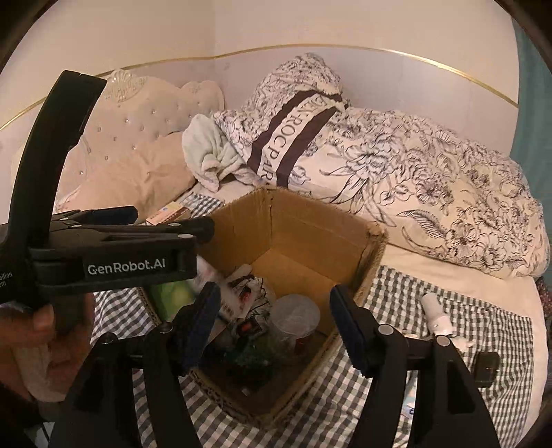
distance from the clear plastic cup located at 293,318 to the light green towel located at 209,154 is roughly 58 cm
